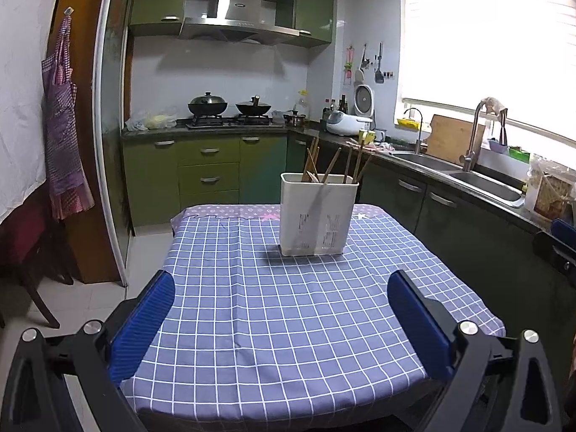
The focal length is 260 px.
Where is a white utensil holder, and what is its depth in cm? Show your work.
Position in the image: (316, 213)
Edges: (280, 214), (351, 216)
Apparent size = √((351 - 280)² + (216 - 214)²) = 71 px
Physical size ≈ 14.0 cm
Distance = focal length · physical size / apparent size = 260 · 14.0 / 71 = 51.3 cm
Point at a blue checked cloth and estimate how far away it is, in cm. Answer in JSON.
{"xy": [267, 344], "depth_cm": 31.3}
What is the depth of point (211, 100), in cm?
186.8
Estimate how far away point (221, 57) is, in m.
2.077
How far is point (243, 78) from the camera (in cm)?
224.2
